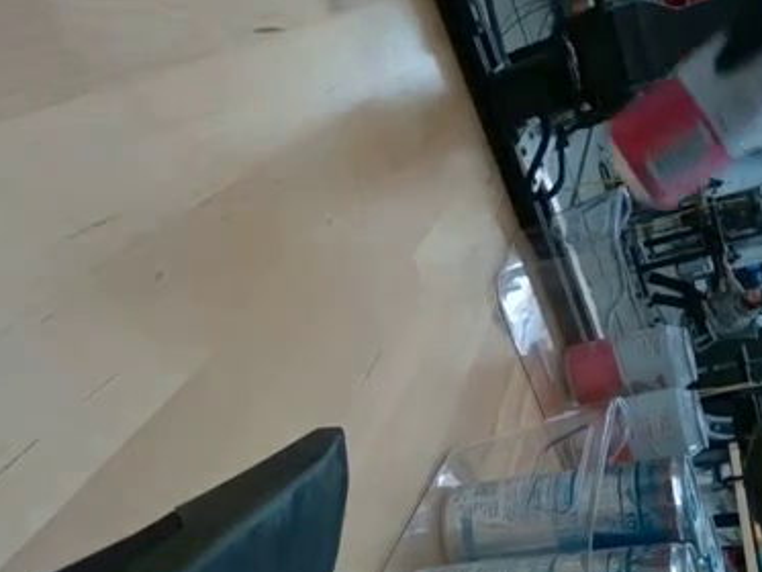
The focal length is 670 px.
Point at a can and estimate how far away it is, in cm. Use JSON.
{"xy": [515, 515], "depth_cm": 34.2}
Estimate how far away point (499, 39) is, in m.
0.622
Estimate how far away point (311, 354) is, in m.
0.302
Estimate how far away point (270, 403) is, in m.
0.269
